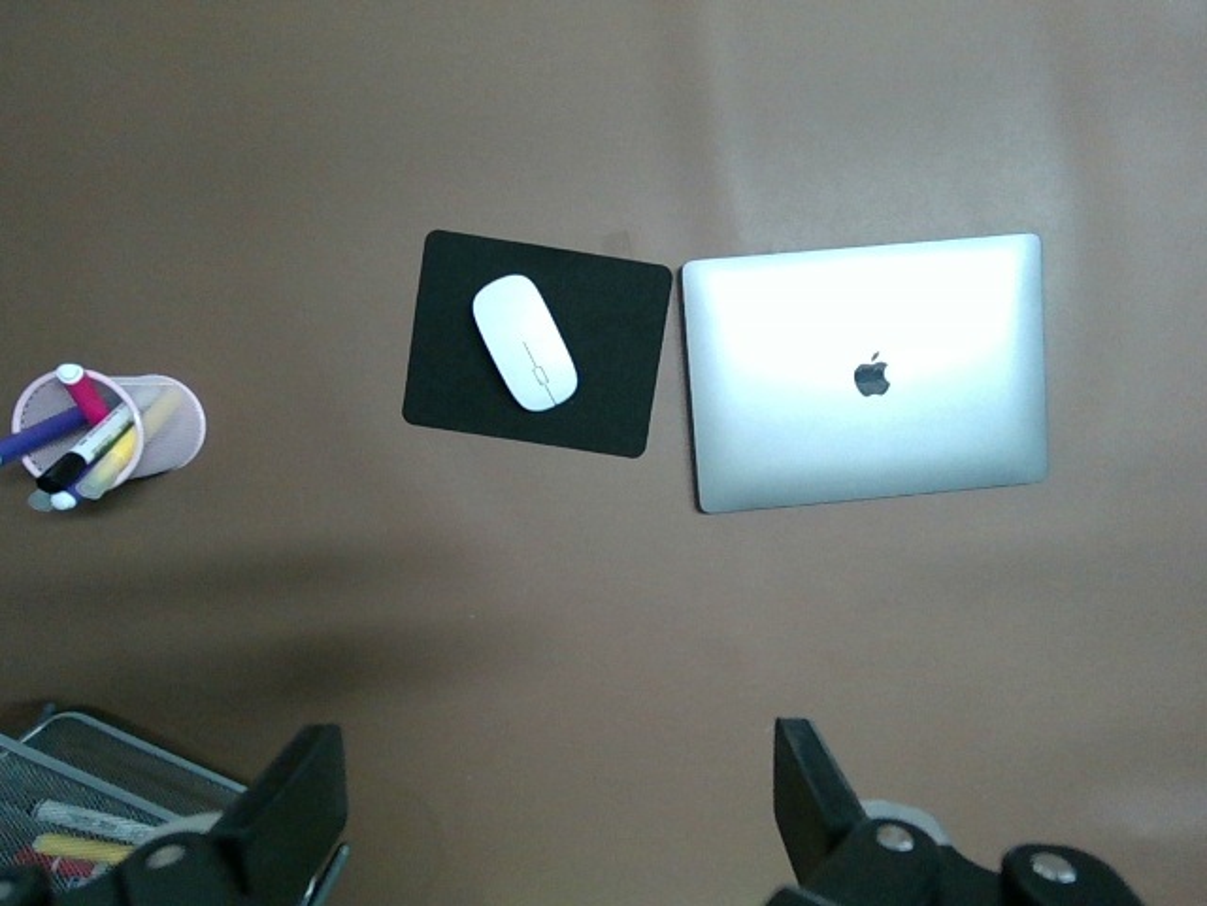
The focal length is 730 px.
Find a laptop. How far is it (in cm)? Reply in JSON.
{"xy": [857, 372], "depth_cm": 61.1}
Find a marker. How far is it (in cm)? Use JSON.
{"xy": [72, 376], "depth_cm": 49.1}
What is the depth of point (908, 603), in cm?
63.9
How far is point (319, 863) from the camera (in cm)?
13.5
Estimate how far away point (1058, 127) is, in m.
0.602
